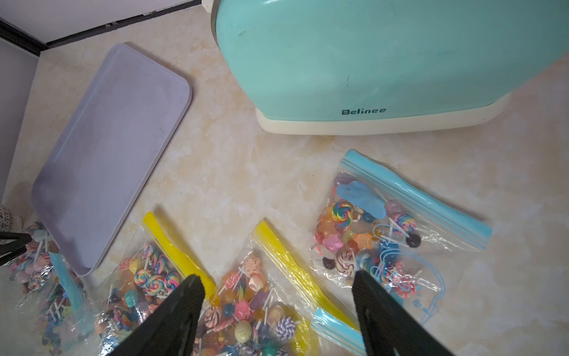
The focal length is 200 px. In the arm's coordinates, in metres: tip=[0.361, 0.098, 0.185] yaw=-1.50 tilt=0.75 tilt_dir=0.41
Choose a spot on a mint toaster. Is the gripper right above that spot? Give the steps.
Mint toaster: pixel (369, 55)
Going straight down, the gripper lands at: (317, 249)
Error right in the image ≈ 0.057 m
Error up in the image ≈ 0.135 m
Image right, in the arm's axes = (cos(yaw), sin(yaw)) = (cos(-1.50), sin(-1.50)) = (0.071, -0.997)
Image up, in the arm's axes = (-sin(yaw), cos(yaw)) = (0.997, 0.071)
Move = error right × image right + error up × image up = 0.057 × (0.071, -0.997) + 0.135 × (0.997, 0.071) = (0.139, -0.047) m
Target = tip + move = (0.361, 0.098) + (0.139, -0.047) = (0.500, 0.051) m
Distance to move = √(0.139² + (-0.047)²) = 0.147 m
Lined up (within 0.02 m)? 0.147 ≥ 0.02, so no
